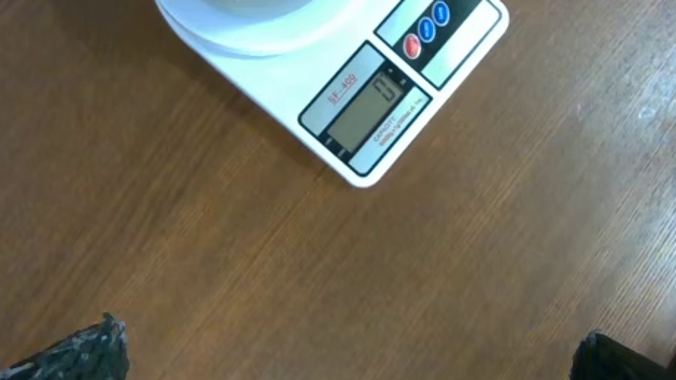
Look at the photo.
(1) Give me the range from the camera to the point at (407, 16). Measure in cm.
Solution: From the lens, the point at (407, 16) is about 29.9 cm away.
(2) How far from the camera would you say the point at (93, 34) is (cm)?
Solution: In camera coordinates, the point at (93, 34) has a depth of 32.5 cm.
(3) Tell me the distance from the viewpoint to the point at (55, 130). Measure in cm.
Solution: The estimated depth of the point at (55, 130) from the camera is 31.8 cm.
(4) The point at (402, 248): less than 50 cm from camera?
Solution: Yep
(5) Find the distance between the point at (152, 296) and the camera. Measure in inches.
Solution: From the viewpoint of this photo, the point at (152, 296) is 11.9 in away.
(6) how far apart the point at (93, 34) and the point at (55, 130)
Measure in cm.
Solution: The point at (55, 130) lies at a distance from the point at (93, 34) of about 6.9 cm.
